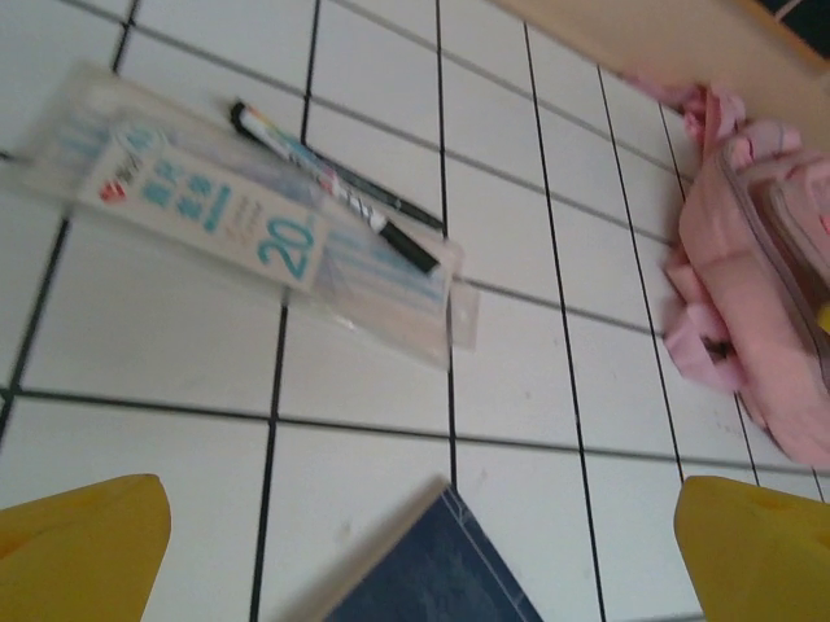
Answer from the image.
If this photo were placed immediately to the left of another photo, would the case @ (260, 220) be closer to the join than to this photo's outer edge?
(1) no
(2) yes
(1)

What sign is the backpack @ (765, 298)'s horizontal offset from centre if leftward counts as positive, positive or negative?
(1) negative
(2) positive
(1)

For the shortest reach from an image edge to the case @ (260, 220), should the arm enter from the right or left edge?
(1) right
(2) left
(2)

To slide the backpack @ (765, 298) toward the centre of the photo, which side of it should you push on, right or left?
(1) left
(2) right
(2)

